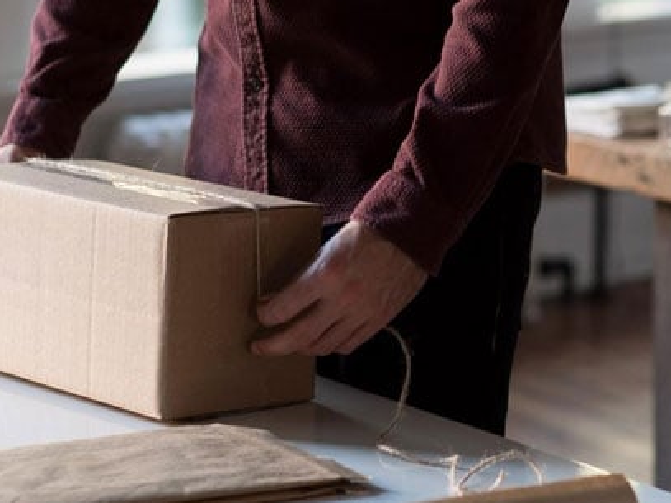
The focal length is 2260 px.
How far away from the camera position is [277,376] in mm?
1795

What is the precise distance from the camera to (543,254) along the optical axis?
546 centimetres

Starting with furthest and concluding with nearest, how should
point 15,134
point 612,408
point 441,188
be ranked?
point 612,408 → point 15,134 → point 441,188

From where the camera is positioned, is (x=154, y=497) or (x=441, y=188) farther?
(x=441, y=188)

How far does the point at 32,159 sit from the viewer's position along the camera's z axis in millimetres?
2008

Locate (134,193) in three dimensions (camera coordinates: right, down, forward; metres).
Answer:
(-0.16, -0.05, 1.78)

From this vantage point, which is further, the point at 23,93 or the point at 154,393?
the point at 23,93

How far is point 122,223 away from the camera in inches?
67.6

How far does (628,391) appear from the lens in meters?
4.72

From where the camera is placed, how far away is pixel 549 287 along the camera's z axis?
5486 millimetres

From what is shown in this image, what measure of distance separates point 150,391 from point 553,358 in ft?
10.8

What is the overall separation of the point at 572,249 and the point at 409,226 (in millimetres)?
3822

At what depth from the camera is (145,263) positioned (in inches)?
67.0

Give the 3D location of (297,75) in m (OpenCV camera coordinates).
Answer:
(-0.03, -0.16, 2.00)

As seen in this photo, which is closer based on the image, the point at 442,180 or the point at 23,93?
the point at 442,180

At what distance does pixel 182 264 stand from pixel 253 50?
380mm

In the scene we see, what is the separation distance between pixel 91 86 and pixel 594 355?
293 cm

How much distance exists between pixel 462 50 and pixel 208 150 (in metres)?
0.39

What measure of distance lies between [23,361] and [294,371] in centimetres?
22

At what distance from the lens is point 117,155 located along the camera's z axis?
15.0ft

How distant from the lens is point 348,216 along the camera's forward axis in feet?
6.55

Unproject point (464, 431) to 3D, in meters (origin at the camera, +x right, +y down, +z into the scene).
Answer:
(0.10, 0.14, 1.75)

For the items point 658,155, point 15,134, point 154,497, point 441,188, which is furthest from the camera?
point 658,155
